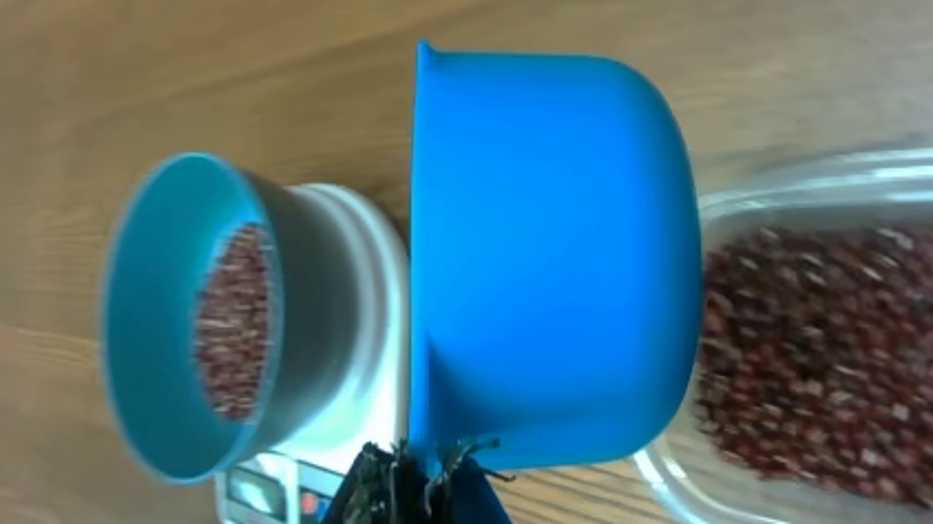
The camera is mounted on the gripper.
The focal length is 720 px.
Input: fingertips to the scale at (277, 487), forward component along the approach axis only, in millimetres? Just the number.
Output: 254
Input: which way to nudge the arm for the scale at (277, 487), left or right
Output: left
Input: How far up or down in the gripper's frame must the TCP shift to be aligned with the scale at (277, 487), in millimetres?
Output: 251 down
